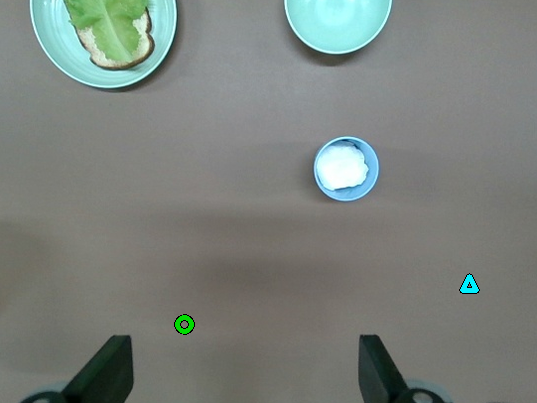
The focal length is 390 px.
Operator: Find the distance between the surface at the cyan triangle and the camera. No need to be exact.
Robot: 598 mm
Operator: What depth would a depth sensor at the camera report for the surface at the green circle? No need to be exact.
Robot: 625 mm
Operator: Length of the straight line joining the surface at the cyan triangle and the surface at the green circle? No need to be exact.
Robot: 459 mm
